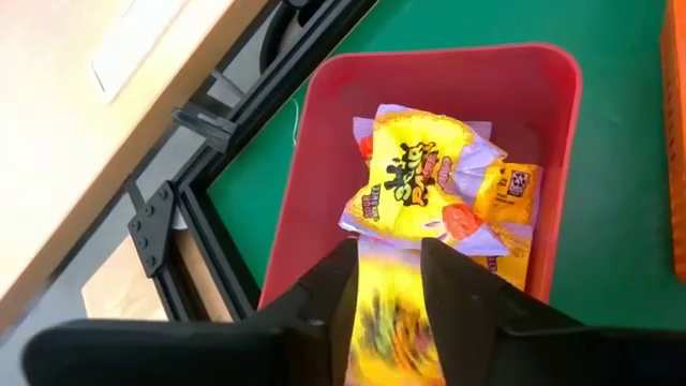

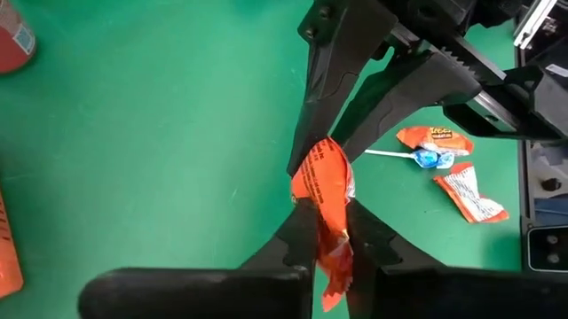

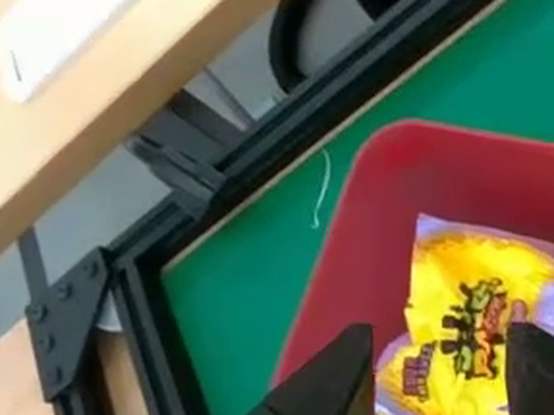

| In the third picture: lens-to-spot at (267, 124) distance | 32.2 cm |
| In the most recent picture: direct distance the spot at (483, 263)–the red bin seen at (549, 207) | 3.1 cm |
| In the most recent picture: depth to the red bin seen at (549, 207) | 20.2 cm |
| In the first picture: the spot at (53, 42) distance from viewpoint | 46.2 cm |
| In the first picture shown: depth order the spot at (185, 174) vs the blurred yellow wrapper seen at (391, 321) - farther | the spot at (185, 174) |
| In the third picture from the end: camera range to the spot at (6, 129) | 47.4 cm |
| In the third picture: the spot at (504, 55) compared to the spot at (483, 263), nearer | the spot at (483, 263) |
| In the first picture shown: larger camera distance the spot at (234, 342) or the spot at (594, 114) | the spot at (594, 114) |
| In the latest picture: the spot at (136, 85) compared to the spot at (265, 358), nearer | the spot at (265, 358) |
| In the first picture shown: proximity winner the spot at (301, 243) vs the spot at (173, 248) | the spot at (301, 243) |
